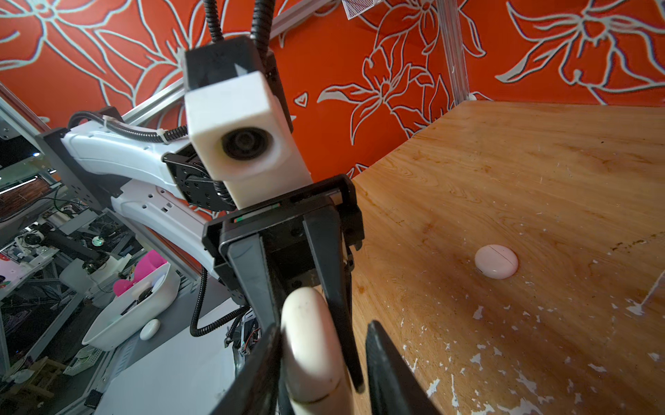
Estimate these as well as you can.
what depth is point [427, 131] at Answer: The z-distance from the camera to point [427, 131] is 28.7 in.
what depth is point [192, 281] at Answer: The z-distance from the camera to point [192, 281] is 28.4 in.
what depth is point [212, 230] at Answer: The z-distance from the camera to point [212, 230] is 6.3 in.
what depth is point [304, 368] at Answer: The z-distance from the camera to point [304, 368] is 3.0 in.
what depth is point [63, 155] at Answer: The z-distance from the camera to point [63, 155] is 12.5 in.
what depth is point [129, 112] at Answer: The z-distance from the camera to point [129, 112] is 20.5 in.
